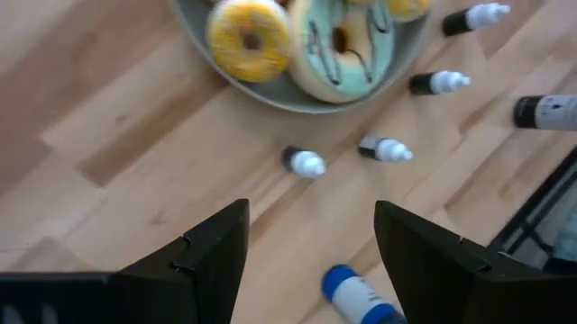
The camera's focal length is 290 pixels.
**Question:** how far ahead of the gripper tips is the small bottle at x=542, y=112 along its axis
Roughly is fine.
**Answer:** 19 cm.

**Question:** How far to the left or right of where the gripper is pointing is the small bottle at x=542, y=112? Roughly is fine.
**Answer:** Right: 24 cm.

